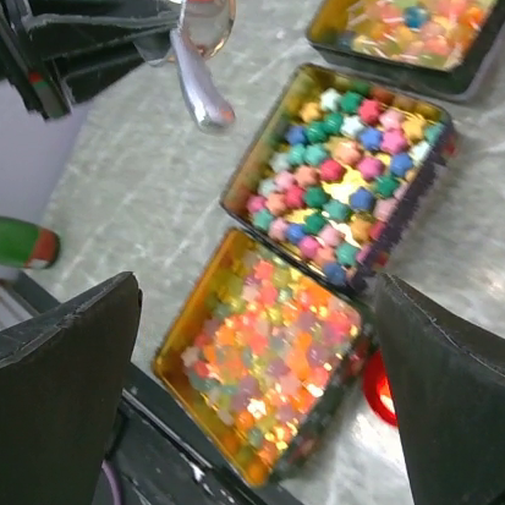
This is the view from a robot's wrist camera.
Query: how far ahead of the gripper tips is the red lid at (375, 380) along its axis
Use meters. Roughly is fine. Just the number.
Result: 0.07
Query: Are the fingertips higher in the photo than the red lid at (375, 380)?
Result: yes
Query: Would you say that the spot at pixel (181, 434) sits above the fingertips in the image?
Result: no
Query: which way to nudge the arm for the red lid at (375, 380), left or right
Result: right
